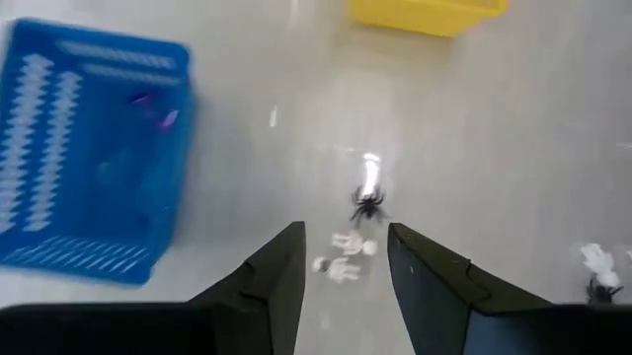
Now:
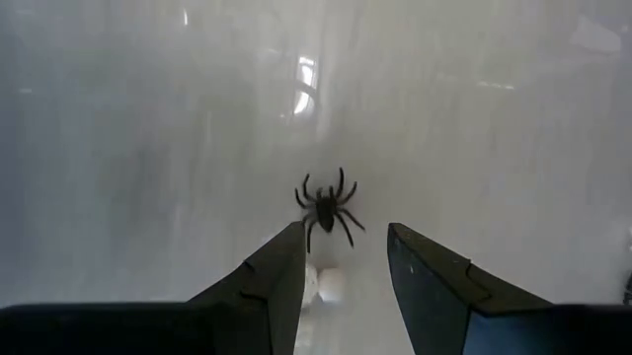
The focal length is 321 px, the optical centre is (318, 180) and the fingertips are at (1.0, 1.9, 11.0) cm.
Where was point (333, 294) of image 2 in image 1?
[372, 251]
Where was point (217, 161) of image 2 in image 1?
[306, 185]
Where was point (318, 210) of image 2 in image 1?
[364, 206]
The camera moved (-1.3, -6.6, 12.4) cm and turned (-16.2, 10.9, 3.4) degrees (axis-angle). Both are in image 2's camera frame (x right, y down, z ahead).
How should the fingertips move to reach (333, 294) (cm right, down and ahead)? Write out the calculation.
In image 1: (372, 251)
Lens distortion: small
Corrected for the turn = (372, 251) rotated by (16.2, -10.9, -3.4) degrees = (311, 157)
Shift in y = 157 − 294 = -137 px
Pixels from centre = 157 − 180 = -23 px
Depth = (focal length × move down − pixels from centre × move ahead) ÷ shift = (321 × (-6.6) − (-23) × 12.4) ÷ (-137) = (-2118.6 − (-285.2)) ÷ (-137) = -1833.4 ÷ (-137) = 13.4 cm
Right of the camera = (x − centre x) × depth ÷ focal length = (333 − 318) × 13.4 ÷ 321 = 0.6 cm
Down from the camera = (y − centre y) × depth ÷ focal length = (294 − 180) × 13.4 ÷ 321 = 4.8 cm
Offset = (right, down, depth) − fingertips = (0.6, 4.8, 13.4) − (1.0, 1.9, 11.0) = (-0.4, 2.9, 2.4) cm
Would closing now pinch that exact spot? no
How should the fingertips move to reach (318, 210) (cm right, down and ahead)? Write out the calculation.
In image 1: (364, 206)
Lens distortion: small
Corrected for the turn = (364, 206) rotated by (16.2, -10.9, -3.4) degrees = (301, 113)
Shift in y = 113 − 210 = -97 px
Pixels from centre = 113 − 180 = -67 px
Depth = (focal length × move down − pixels from centre × move ahead) ÷ shift = (321 × (-6.6) − (-67) × 12.4) ÷ (-97) = (-2118.6 − (-830.8)) ÷ (-97) = -1287.8 ÷ (-97) = 13.3 cm
Right of the camera = (x − centre x) × depth ÷ focal length = (318 − 318) × 13.3 ÷ 321 = 0.0 cm
Down from the camera = (y − centre y) × depth ÷ focal length = (210 − 180) × 13.3 ÷ 321 = 1.2 cm
Offset = (right, down, depth) − fingertips = (0.0, 1.2, 13.3) − (1.0, 1.9, 11.0) = (-1.0, -0.7, 2.3) cm
Would closing now pinch that exact spot? no
